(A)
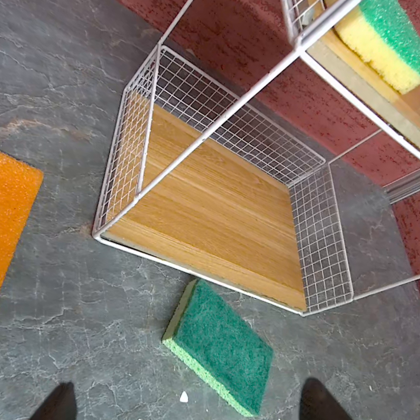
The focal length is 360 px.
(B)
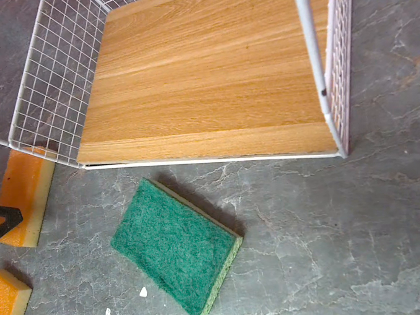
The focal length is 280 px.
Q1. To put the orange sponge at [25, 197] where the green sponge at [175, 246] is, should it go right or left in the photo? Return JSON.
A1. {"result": "right"}

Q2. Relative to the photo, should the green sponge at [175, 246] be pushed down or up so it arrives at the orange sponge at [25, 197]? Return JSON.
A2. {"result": "up"}

